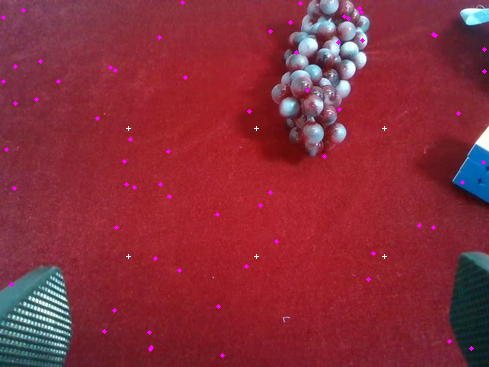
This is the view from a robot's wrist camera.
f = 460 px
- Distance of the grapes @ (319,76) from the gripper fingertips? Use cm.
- About 32.0 cm.
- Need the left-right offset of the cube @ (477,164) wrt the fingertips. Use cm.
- Right by 18.9 cm.
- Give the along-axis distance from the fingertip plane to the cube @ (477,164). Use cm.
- About 26.0 cm.
